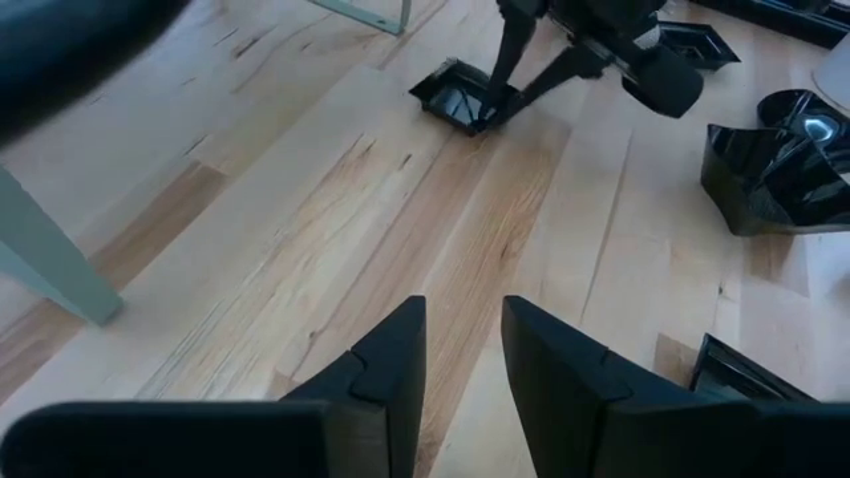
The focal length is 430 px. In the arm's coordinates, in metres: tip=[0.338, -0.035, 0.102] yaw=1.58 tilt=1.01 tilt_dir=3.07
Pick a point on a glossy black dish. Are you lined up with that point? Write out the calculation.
Glossy black dish: at (774, 185)
Going straight down, the gripper lands at: (422, 430)
Error right in the image ≈ 0.239 m
Error up in the image ≈ 0.157 m
Image right, in the arm's axes = (cos(yaw), sin(yaw)) = (cos(1.58), sin(1.58)) = (-0.009, 1.000)
Image up, in the arm's axes = (-sin(yaw), cos(yaw)) = (-1.000, -0.009)
Move = error right * image right + error up * image up = 0.239 * (-0.009, 1.000) + 0.157 * (-1.000, -0.009) = (-0.159, 0.238) m
Target = tip + move = (0.338, -0.035) + (-0.159, 0.238) = (0.179, 0.203) m
Distance to move = sqrt((-0.159)^2 + 0.238^2) = 0.286 m
Lined up (within 0.02 m)? 0.286 >= 0.02, so no
